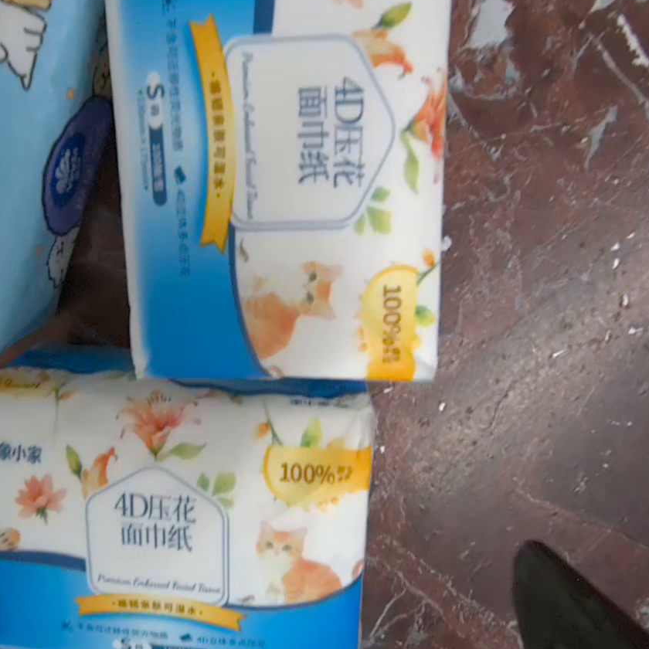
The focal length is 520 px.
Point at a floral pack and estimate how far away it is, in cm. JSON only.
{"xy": [168, 505], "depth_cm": 15.6}
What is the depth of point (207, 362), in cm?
15.2
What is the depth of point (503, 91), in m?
0.194
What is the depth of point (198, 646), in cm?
16.7
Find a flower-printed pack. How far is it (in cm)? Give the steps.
Location: (282, 13)
Edges: (116, 129), (446, 103)
Apparent size = sqrt((446 - 116)^2 + (129 - 103)^2) = 331 px
True size: about 8.7 cm
Distance = focal length * true size / apparent size = 520 * 8.7 / 331 = 13.7 cm
